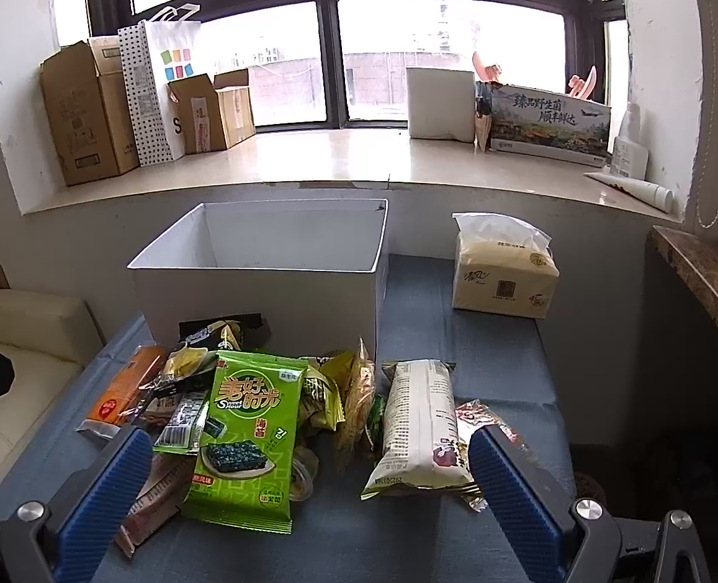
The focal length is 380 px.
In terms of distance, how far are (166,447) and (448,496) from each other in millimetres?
243

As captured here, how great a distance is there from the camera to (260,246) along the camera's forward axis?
1.896ft

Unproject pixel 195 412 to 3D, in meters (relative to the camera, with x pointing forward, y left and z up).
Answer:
(0.300, 0.142, -0.105)

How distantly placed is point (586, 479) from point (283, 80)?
4.680 ft

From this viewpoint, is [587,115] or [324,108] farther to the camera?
[324,108]

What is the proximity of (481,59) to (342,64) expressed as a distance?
0.389 metres

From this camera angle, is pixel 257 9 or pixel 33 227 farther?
pixel 257 9

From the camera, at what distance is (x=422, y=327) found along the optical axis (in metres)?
0.474

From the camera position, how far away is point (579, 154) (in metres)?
0.749

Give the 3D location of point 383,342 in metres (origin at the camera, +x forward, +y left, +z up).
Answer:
(0.451, -0.030, -0.060)

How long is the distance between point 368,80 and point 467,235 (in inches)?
29.17

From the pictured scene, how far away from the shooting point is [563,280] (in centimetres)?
59.8

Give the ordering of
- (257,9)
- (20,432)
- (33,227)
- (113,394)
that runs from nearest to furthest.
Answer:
(113,394) → (20,432) → (33,227) → (257,9)

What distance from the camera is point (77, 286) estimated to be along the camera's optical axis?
0.785 meters

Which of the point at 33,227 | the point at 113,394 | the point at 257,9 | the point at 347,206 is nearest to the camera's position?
the point at 113,394

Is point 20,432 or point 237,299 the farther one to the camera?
point 20,432

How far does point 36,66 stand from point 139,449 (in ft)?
3.833

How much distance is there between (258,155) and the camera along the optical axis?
2.550 feet

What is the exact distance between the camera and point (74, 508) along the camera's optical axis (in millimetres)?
56

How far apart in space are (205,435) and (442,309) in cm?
34.7

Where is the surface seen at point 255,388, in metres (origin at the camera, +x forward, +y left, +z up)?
(0.291, 0.082, -0.078)

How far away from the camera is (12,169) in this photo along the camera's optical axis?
0.630m

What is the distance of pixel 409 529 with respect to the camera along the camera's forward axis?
0.257 meters
